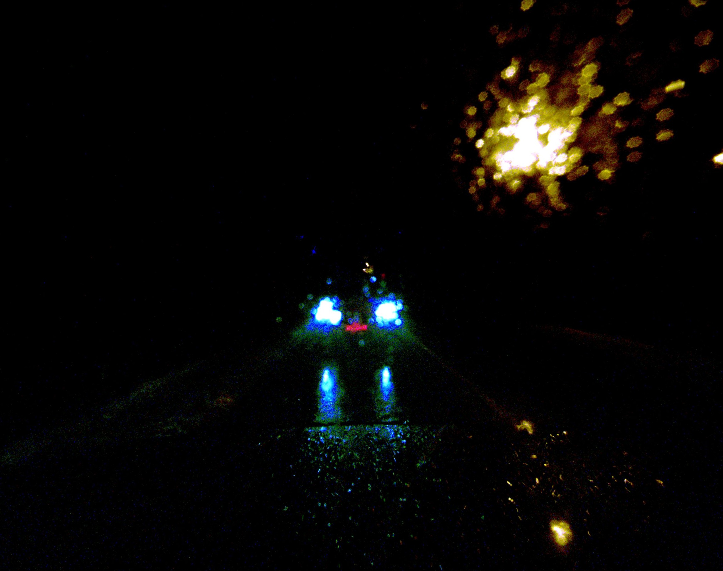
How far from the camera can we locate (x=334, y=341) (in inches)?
249

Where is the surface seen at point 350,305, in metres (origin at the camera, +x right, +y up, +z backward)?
(-0.30, -0.51, -7.00)

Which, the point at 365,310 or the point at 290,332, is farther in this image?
the point at 290,332

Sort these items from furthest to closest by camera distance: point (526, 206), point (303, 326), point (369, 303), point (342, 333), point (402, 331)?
point (526, 206) > point (303, 326) > point (402, 331) > point (369, 303) > point (342, 333)

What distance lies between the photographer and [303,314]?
565 inches

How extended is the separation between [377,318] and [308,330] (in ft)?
13.6

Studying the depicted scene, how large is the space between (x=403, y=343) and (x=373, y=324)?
4.49ft

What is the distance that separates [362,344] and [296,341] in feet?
7.73

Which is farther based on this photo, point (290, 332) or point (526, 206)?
point (526, 206)

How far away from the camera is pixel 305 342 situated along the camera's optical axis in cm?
765

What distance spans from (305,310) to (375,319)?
1053 centimetres

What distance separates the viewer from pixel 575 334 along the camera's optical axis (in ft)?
27.5

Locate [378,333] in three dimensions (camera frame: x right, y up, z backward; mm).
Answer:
(382, -1111, -6276)

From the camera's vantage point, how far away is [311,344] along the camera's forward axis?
24.6 feet

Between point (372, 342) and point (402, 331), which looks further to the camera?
point (402, 331)

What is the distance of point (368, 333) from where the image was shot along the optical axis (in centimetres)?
626

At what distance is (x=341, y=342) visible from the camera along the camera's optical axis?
20.6ft

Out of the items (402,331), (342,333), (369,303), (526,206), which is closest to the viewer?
(342,333)

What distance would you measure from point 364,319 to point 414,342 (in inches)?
75.0

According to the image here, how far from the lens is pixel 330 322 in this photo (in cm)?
656

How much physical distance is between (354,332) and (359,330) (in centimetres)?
12

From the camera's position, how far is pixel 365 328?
6.25m

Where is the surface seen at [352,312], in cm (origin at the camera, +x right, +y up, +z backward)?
(-21, -64, -645)
